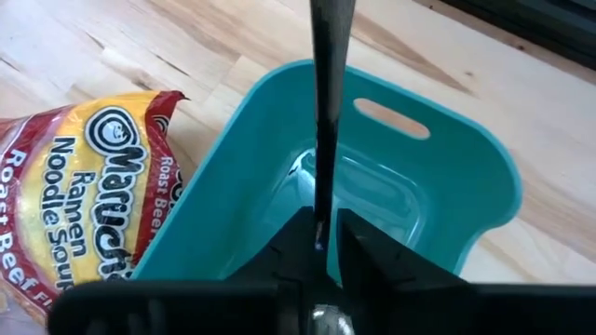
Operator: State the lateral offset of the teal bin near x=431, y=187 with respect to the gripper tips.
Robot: Roughly 5.5 cm to the right for the teal bin near x=431, y=187.
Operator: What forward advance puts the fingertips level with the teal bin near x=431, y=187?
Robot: Still 4.1 cm.
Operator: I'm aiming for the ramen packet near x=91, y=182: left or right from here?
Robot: Left, as far as I can tell.
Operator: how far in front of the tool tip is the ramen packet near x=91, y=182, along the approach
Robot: Roughly 2.0 cm ahead of the tips.
